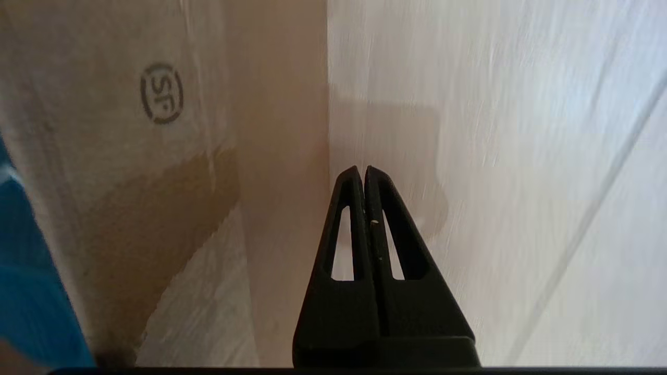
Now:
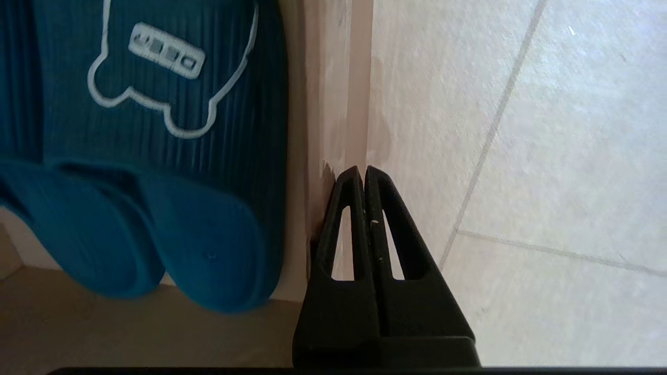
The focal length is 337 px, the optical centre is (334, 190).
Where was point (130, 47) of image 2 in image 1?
moved
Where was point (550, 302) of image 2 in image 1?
out of view
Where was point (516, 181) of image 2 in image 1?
[566, 316]
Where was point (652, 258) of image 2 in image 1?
out of view
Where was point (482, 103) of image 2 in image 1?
[529, 233]
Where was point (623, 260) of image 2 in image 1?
out of view
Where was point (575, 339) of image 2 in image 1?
out of view
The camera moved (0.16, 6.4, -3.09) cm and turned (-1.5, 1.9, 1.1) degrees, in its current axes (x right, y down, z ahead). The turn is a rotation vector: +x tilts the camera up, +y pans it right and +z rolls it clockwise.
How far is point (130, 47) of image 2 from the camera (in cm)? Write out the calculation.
Same point in image 1: it moved, so can't triangulate
Estimated depth ~ 15.4 cm
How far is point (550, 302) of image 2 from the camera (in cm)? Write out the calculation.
Same point in image 1: out of view, so can't triangulate
Estimated depth ~ 25.1 cm
